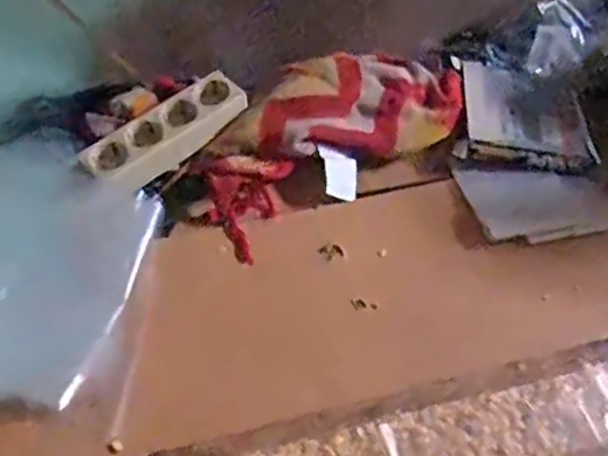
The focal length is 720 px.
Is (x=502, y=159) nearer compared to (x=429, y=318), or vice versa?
(x=429, y=318)

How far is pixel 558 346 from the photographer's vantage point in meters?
0.675

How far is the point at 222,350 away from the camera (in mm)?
654

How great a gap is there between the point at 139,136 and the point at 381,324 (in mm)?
318

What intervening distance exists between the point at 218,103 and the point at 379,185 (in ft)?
0.658

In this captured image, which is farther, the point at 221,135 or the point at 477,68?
the point at 477,68

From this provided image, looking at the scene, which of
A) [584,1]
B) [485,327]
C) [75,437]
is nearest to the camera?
[75,437]

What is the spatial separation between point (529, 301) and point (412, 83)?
0.927 feet

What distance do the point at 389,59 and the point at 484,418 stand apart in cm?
44.6

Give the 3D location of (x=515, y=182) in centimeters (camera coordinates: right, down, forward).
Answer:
(23.1, -4.9, 79.4)

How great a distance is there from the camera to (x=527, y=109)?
2.768 feet

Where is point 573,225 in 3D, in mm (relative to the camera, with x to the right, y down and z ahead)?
(287, -3, 773)

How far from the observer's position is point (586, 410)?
56.9cm

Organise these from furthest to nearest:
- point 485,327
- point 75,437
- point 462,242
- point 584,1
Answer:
1. point 584,1
2. point 462,242
3. point 485,327
4. point 75,437

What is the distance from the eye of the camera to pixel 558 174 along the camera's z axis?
810mm

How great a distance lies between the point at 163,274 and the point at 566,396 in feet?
1.219

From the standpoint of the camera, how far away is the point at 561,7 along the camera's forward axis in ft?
2.909

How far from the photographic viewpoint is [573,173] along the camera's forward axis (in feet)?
2.664

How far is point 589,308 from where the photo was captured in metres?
0.708

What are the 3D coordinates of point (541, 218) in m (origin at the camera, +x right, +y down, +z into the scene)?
(0.255, -0.011, 0.777)

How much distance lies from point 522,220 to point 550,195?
0.164 ft

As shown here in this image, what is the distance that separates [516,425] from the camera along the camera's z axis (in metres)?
0.558
